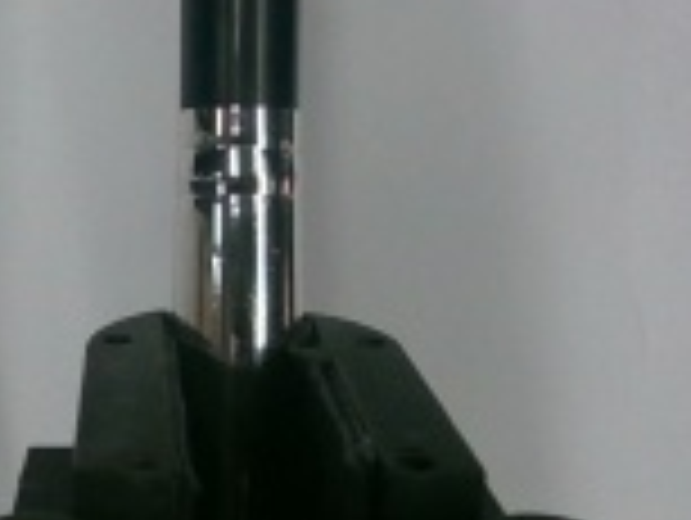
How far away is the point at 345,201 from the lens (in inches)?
7.03

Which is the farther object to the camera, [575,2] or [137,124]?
[575,2]

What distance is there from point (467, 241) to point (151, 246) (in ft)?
0.194

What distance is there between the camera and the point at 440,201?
186mm

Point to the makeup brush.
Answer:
(237, 88)

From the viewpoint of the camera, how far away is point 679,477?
0.210 meters

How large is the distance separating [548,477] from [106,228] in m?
0.099

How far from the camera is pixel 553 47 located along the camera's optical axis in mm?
192

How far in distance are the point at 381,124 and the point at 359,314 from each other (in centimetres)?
3.4

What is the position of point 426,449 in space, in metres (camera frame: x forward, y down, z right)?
(0.079, 0.015, 0.006)

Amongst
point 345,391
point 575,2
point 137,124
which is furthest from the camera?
point 575,2

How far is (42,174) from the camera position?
0.519ft

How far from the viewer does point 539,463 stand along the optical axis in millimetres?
198

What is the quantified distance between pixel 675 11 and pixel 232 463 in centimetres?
14.5

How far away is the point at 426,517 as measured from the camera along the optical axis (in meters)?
0.075

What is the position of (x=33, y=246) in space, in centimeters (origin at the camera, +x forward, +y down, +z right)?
(15.8, -0.3, -5.2)

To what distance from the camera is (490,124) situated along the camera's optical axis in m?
0.188

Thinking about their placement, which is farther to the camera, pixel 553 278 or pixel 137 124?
pixel 553 278
